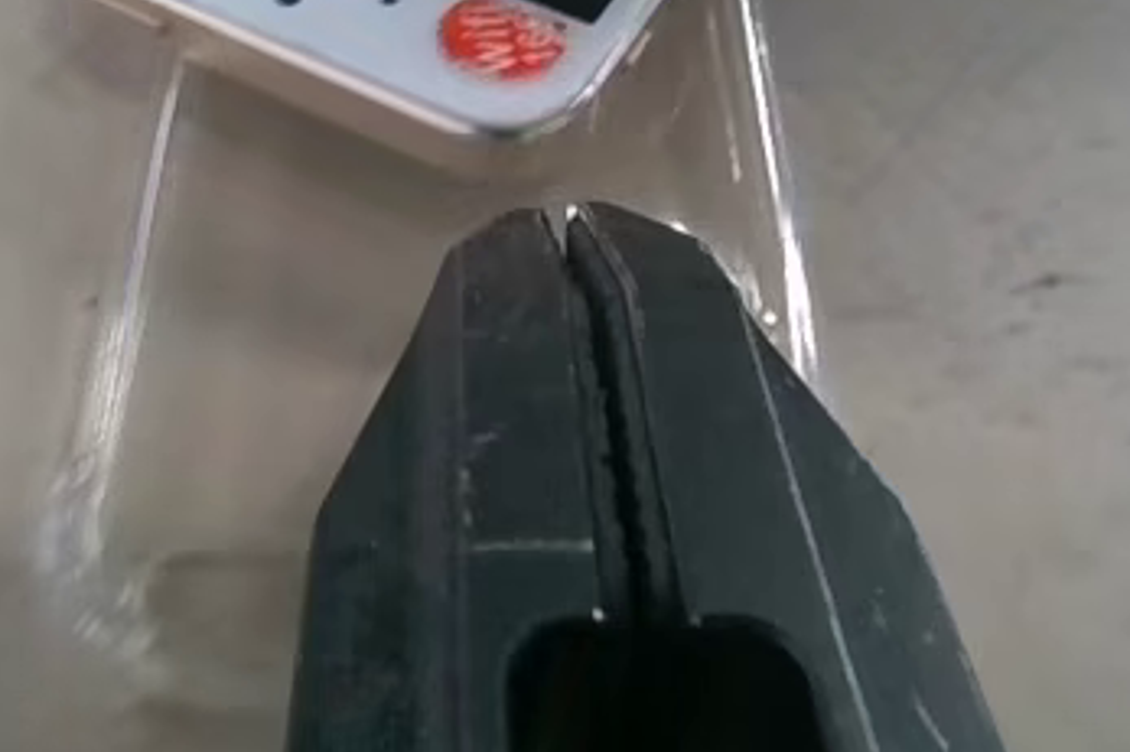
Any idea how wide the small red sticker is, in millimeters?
Looks like 10mm.
